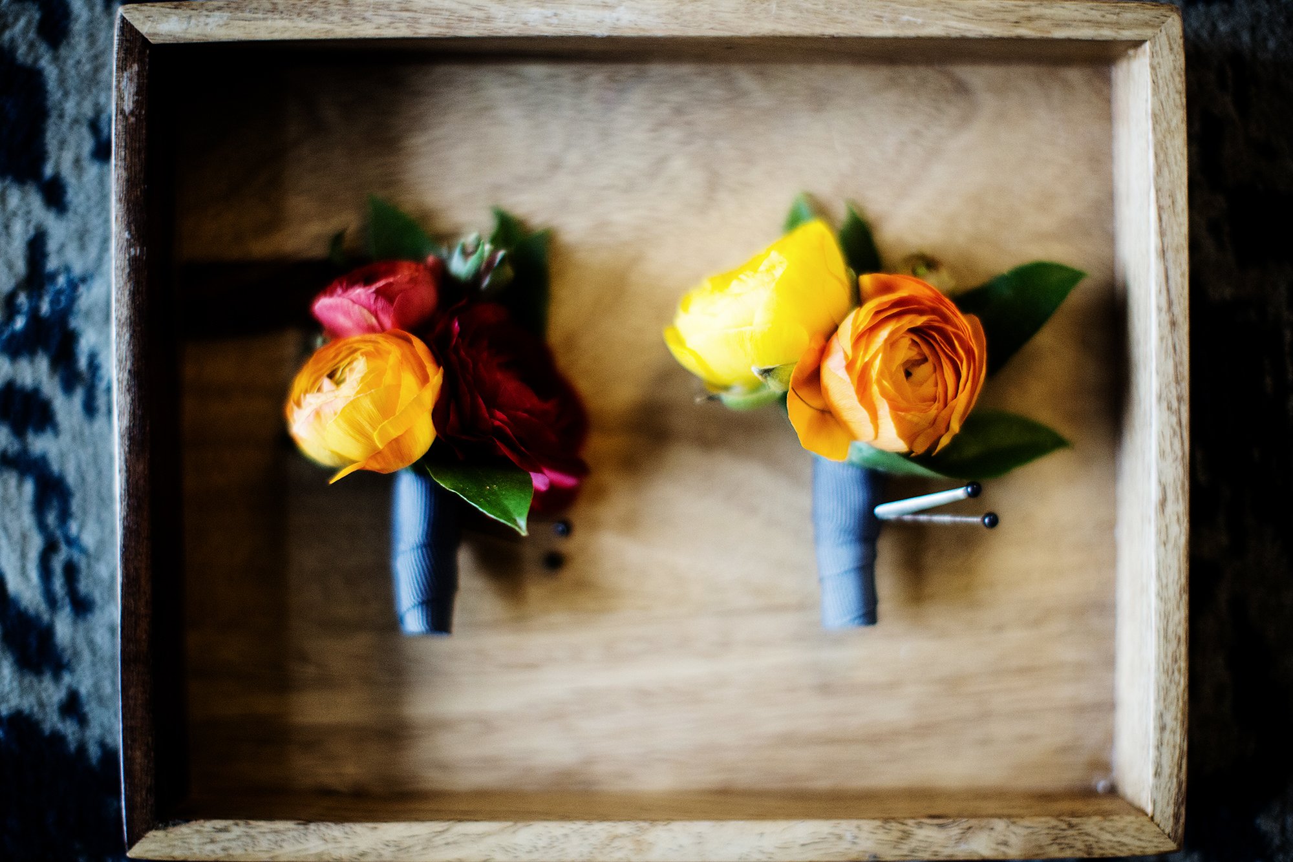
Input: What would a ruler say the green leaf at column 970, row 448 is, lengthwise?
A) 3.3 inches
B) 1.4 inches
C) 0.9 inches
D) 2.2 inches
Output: D
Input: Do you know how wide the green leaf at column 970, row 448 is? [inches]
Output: 0.6 inches
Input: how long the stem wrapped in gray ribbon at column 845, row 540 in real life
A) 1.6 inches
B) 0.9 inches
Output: A
